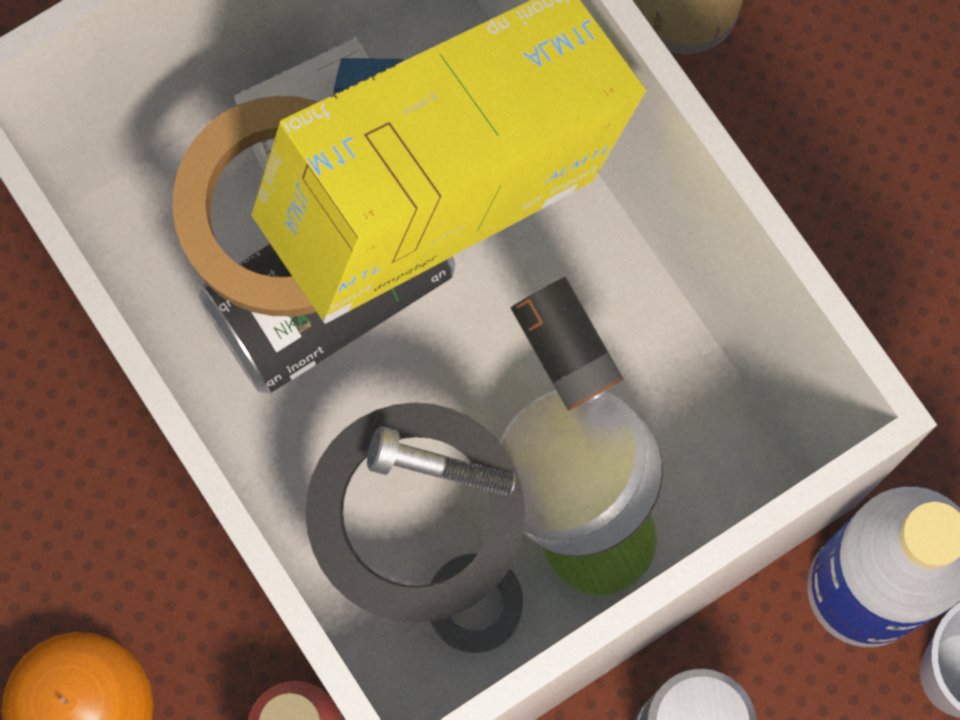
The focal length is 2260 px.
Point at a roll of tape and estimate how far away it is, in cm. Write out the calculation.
Position in the image: (340, 549)
Edges: (366, 414), (464, 610)
Size in the image = √((464 − 366)² + (610 − 414)²) = 219 px
Real size ≈ 11.0 cm
Depth = focal length × real size / size in the image = 2260 × 11.0 / 219 = 113.5 cm
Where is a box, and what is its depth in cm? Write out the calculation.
Position in the image: (443, 151)
Edges: (268, 240), (619, 54)
Size in the image = √((619 − 268)² + (240 − 54)²) = 397 px
Real size ≈ 19.0 cm
Depth = focal length × real size / size in the image = 2260 × 19.0 / 397 = 108.2 cm
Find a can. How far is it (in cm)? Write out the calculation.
Position in the image: (583, 472)
Edges: (570, 410), (607, 550)
Size in the image = √((607 − 570)² + (550 − 410)²) = 145 px
Real size ≈ 7.5 cm
Depth = focal length × real size / size in the image = 2260 × 7.5 / 145 = 116.9 cm
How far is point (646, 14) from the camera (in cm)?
129.1
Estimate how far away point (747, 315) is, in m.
1.179
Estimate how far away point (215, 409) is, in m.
1.262
